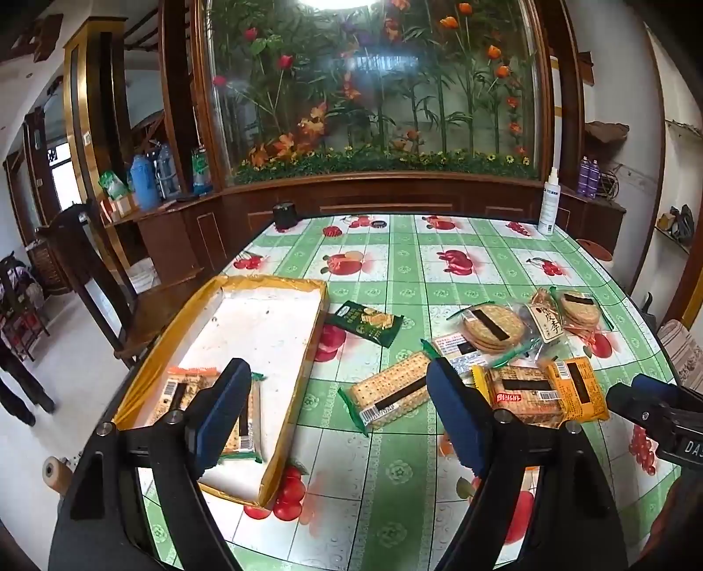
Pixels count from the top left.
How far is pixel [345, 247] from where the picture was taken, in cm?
~53.5 cm

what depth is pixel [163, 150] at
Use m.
~1.239 m

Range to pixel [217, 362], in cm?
~30.5 cm

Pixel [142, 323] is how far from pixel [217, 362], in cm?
~77.5 cm

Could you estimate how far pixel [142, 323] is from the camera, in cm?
~81.6 cm

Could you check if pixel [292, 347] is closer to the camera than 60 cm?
yes

